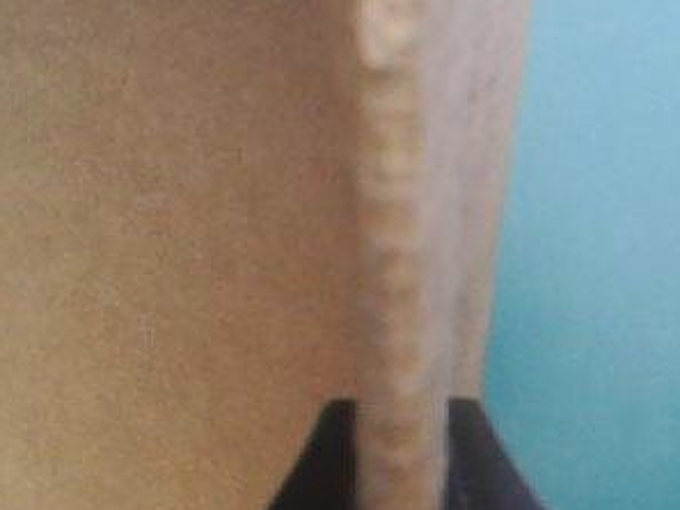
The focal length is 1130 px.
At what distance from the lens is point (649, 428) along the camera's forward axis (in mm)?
307

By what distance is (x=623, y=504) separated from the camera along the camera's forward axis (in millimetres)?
308

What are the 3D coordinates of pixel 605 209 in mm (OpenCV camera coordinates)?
(72, -12, 305)

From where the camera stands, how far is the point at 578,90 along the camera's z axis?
304mm

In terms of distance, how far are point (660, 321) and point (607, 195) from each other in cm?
3.7

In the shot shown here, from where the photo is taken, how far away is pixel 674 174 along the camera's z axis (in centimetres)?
30.4

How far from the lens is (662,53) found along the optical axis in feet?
0.99

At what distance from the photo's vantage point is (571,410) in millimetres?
308

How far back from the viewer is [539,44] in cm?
30.4

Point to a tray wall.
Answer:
(406, 78)

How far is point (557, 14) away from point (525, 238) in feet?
0.20

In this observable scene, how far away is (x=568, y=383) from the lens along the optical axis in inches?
12.10

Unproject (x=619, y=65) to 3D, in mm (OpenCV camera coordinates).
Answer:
(76, -52, 304)
